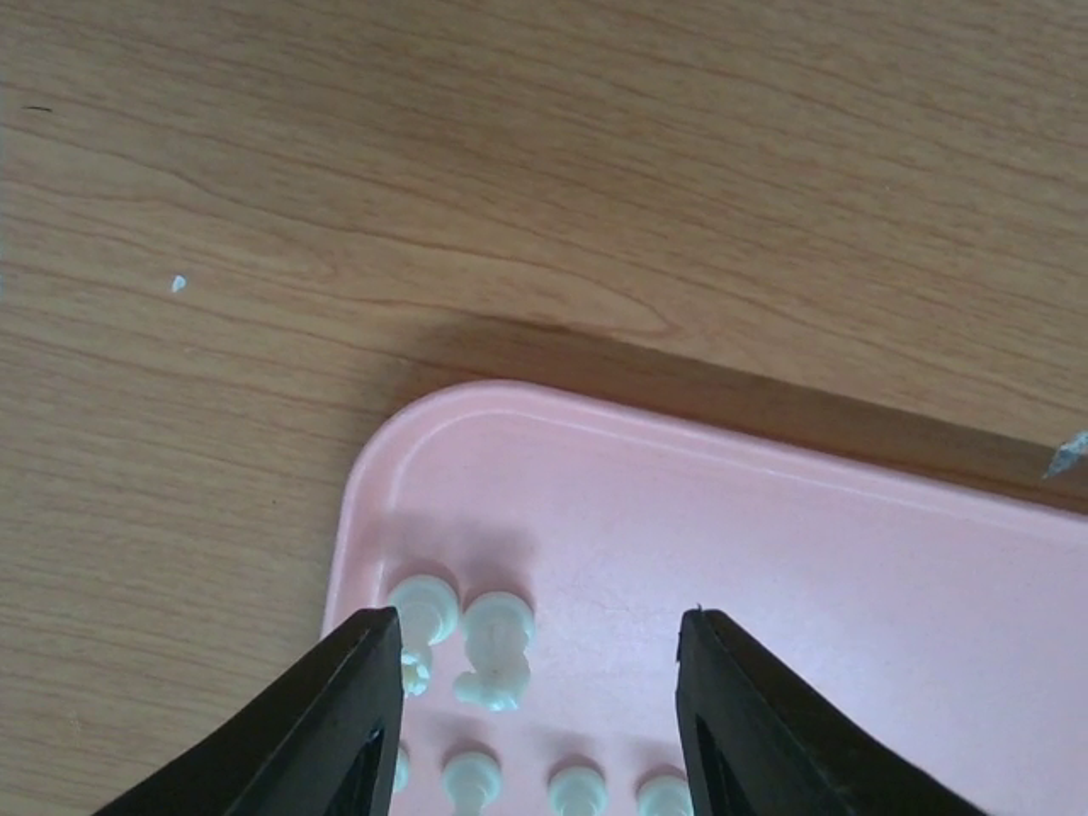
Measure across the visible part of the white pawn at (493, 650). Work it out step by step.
True span ~ 1.5 cm
Edges: (466, 647), (525, 654)
Apparent span = sqrt((525 - 466)**2 + (654 - 647)**2) = 59 px
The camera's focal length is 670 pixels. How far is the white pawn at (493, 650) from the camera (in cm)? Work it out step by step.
Depth = focal length * true span / apparent span = 670 * 1.5 / 59 = 17.0 cm
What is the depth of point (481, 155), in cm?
13.7
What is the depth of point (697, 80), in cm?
13.2
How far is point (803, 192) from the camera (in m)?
0.138
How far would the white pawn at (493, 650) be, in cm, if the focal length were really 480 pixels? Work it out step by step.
Depth = focal length * true span / apparent span = 480 * 1.5 / 59 = 12.2 cm
